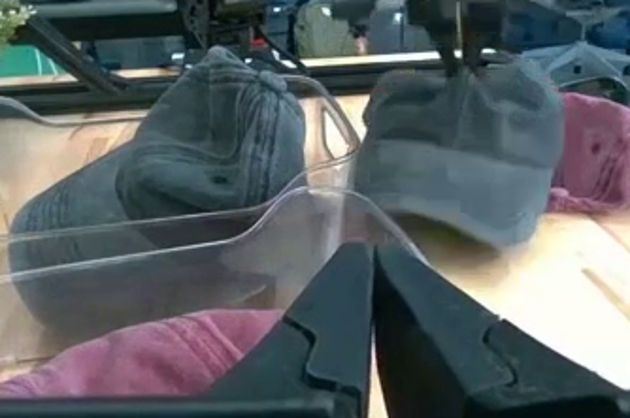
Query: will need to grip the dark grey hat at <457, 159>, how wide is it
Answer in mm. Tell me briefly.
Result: Looks like 145 mm.
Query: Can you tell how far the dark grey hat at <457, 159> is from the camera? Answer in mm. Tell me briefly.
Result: Around 437 mm.
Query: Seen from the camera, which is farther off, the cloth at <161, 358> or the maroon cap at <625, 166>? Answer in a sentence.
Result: The more distant is the maroon cap.
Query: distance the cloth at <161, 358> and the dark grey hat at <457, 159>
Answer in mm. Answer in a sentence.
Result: My estimate is 261 mm.
